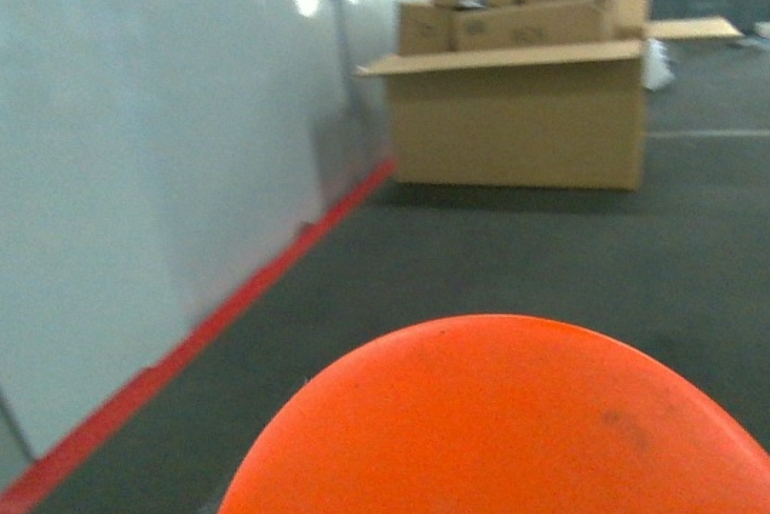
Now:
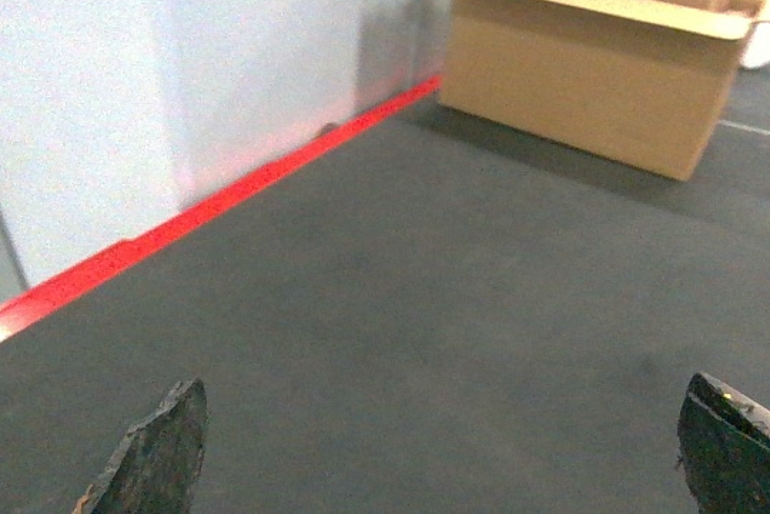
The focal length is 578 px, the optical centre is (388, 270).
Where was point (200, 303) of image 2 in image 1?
[238, 401]
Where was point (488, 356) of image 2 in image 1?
hidden
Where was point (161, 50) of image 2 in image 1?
[147, 188]
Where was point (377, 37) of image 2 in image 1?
[326, 140]
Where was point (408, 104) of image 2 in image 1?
[369, 191]
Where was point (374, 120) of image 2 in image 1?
[343, 211]
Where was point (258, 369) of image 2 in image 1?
hidden
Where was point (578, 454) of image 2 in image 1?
hidden
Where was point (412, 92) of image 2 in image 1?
[369, 180]
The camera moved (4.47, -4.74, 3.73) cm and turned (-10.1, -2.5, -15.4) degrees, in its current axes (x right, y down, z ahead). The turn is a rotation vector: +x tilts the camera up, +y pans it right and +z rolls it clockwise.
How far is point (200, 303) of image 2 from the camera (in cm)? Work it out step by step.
Match in image 1: (238, 401)
Lens distortion: small
Corrected for the turn = (238, 401) rotated by (10.1, 2.5, 15.4) degrees = (252, 258)
Parallax in x = 252 - 200 = 52 px
Pixels from centre = 252 - 388 = -136 px
Depth = (focal length * move right - pixels from centre * move ahead) / parallax = (578 * 4.47 - (-136) * 3.73) / 52 = (2583.66 - (-507.28)) / 52 = 3090.94 / 52 = 59.4 cm
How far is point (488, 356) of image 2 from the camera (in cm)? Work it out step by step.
Match in image 1: hidden, so can't triangulate
Depth by eye ~ 56.4 cm
